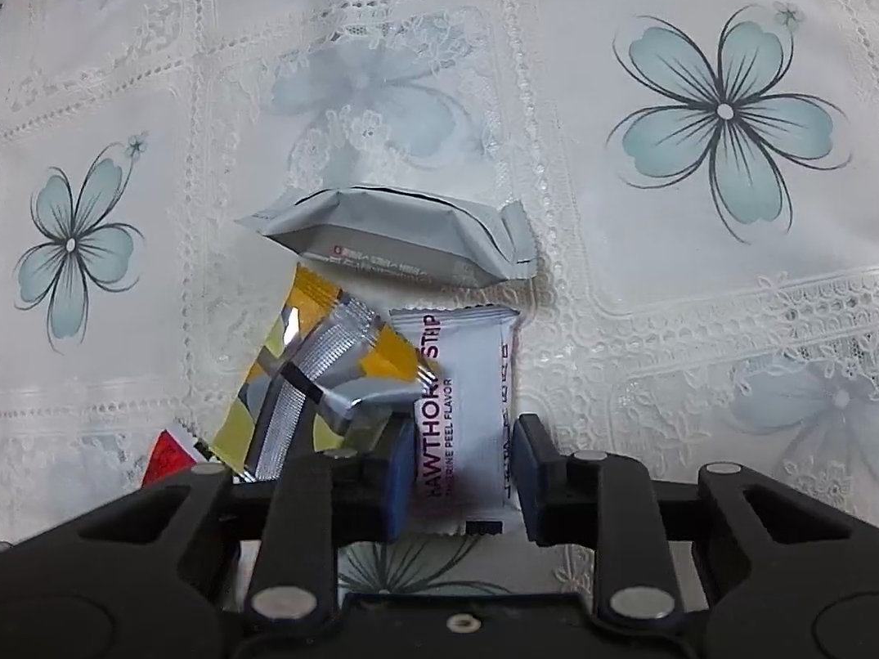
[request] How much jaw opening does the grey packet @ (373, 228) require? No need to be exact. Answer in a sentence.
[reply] The width of the grey packet @ (373, 228) is 0.02 m.
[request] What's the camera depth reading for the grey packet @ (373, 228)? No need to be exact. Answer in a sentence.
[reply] Relative to the camera, the grey packet @ (373, 228) sits at a depth of 0.16 m.
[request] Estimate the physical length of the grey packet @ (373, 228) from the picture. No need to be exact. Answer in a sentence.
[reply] The longest visible dimension of the grey packet @ (373, 228) is 0.08 m.
